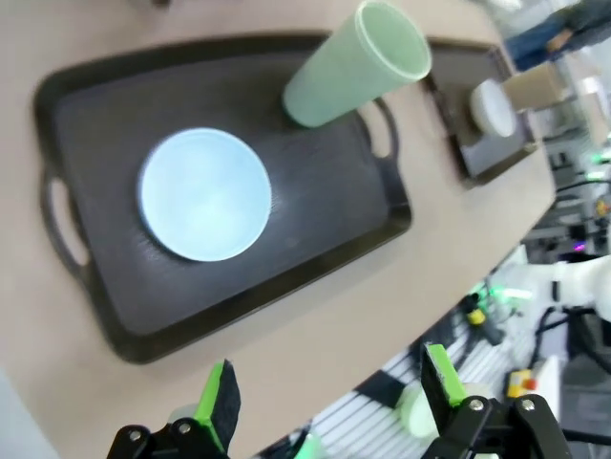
> Distance, the blue bowl seen at 205,208 to the green cup seen at 353,68, in metres?
0.177 meters.
> Distance, point 572,146 to point 90,92, in metres?
3.073 meters.
> Distance, point 234,217 to point 582,163, in metres?
2.998 meters.
> Distance, point 146,218 to point 19,221, in metres?
0.128 meters.
> nearer the camera? point 19,221 or point 572,146
Point 19,221.
> Which is further into the scene, point 316,387 or the blue bowl seen at 205,208?
Point 316,387.
> How far does the green cup seen at 353,68 lie from the point of view of this shot, in metres?
0.271 meters.
